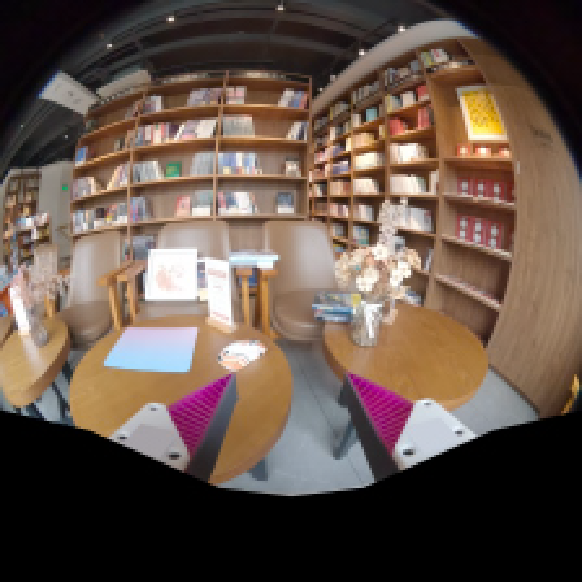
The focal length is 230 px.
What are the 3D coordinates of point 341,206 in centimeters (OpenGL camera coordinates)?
(79.4, 131.3, -335.6)

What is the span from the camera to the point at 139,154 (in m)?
1.502

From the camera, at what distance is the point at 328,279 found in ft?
4.441

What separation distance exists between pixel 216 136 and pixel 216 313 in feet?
5.650

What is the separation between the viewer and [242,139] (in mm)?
1646

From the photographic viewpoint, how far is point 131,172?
4.877ft

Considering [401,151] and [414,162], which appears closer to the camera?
[414,162]

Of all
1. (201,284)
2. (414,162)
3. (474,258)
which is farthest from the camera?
(414,162)

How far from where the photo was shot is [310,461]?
2.244 feet

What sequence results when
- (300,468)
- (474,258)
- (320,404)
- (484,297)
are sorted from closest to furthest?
(300,468) < (320,404) < (484,297) < (474,258)

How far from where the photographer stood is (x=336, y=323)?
72.1 cm

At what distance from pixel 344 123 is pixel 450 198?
2556 millimetres

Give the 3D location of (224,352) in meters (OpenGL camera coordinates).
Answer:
(-0.155, -0.145, -0.504)

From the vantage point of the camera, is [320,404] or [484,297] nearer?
[320,404]

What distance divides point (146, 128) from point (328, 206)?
3255 millimetres

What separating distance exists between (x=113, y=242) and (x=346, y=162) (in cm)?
331.6

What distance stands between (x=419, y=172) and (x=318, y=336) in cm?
213.7

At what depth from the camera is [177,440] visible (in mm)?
70

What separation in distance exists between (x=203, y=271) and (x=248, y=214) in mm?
1029

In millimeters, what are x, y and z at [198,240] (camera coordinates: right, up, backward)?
(-512, 276, -1171)

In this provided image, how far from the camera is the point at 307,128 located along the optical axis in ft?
5.917

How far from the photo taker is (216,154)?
1667 mm

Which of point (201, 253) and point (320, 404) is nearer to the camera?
point (320, 404)
